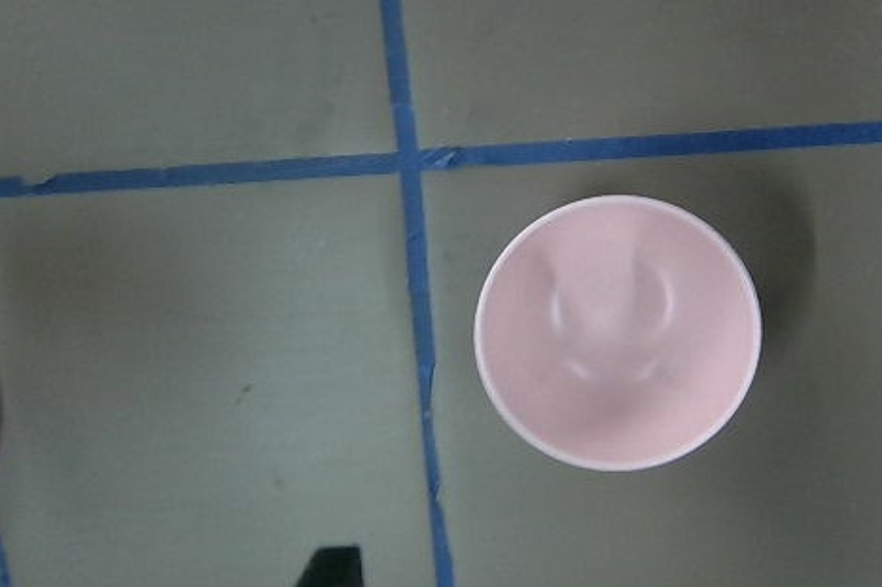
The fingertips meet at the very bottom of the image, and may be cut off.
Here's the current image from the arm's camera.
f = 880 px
[request] aim check on the bowl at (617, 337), tolerance 4.4 cm
[reply] Yes.
[request] How far in front of the end effector tip, along its axis, is the bowl? No need to be exact.
[reply] 26 cm.
